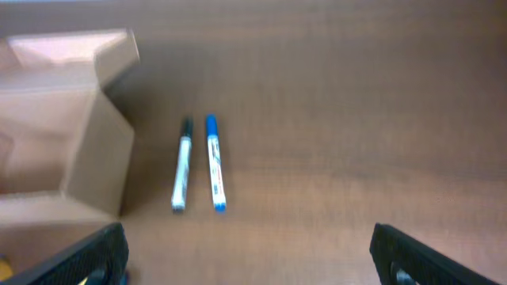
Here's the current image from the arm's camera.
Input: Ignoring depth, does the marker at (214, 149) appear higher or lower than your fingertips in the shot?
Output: higher
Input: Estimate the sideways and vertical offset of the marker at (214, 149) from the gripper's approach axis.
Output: left by 5.2 centimeters, down by 8.3 centimeters
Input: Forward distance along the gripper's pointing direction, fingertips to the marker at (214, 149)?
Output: 24.1 centimeters
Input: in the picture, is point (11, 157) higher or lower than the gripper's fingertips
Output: higher
